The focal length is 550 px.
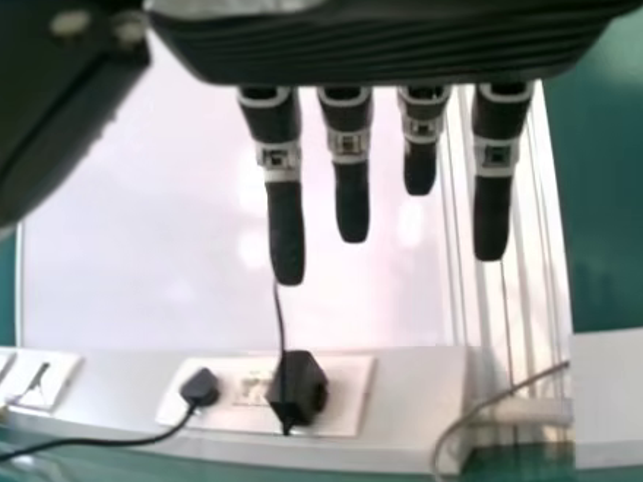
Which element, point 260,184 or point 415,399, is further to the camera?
point 260,184

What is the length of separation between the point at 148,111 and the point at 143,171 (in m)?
0.09

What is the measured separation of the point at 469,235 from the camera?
0.56 metres

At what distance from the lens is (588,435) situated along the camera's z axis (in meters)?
0.39

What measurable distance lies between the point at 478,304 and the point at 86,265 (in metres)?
0.57

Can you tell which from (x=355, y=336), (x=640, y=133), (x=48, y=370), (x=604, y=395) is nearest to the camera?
(x=604, y=395)

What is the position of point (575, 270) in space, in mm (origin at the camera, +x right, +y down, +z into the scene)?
(249, 30, 505)

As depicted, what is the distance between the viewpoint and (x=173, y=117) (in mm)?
740

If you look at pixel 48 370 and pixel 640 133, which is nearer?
pixel 640 133

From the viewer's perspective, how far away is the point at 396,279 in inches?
23.07

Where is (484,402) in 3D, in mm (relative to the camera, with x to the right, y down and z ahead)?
(144, 146, 466)

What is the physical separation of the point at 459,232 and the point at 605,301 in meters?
0.17

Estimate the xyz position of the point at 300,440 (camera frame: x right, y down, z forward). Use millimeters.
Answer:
(-22, 184, 491)

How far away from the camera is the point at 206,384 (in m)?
0.56

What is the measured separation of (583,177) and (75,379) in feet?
2.25

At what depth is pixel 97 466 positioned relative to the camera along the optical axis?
50.2 centimetres

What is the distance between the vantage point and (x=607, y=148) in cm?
50.1

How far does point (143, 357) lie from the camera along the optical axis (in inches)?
27.62

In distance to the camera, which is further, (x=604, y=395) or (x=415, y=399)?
(x=415, y=399)

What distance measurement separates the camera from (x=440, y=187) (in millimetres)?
577

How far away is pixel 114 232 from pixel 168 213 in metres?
0.10

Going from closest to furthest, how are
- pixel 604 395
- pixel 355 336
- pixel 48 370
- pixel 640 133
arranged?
pixel 604 395 → pixel 640 133 → pixel 355 336 → pixel 48 370

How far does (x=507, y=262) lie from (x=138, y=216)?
0.50 m
